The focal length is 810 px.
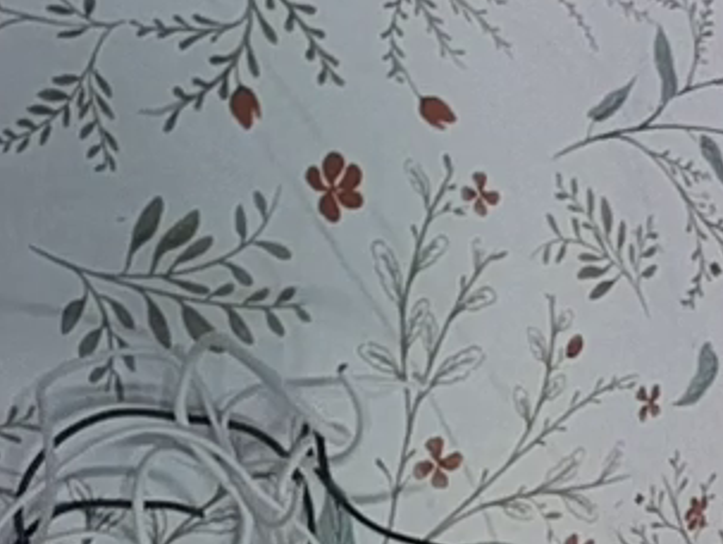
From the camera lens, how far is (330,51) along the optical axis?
0.693ft

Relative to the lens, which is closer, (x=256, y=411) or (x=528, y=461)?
(x=256, y=411)

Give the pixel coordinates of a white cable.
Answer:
(213,468)

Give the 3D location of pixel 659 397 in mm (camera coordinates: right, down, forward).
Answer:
(100, 43, 259)

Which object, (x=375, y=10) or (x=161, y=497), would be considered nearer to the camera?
(x=161, y=497)

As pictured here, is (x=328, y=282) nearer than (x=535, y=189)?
Yes

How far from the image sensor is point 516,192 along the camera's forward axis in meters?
0.236

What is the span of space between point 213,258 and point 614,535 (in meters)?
0.156

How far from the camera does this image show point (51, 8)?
0.583 ft

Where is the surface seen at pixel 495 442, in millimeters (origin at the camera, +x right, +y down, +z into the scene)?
(38, 48, 226)

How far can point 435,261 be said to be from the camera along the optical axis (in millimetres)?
221

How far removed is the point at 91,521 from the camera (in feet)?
0.572

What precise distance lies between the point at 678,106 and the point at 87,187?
20.6cm

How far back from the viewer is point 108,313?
0.590 ft

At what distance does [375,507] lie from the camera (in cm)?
20.8

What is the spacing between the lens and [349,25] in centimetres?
21.5

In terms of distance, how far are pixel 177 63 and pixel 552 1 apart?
12.9cm

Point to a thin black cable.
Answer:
(390, 533)
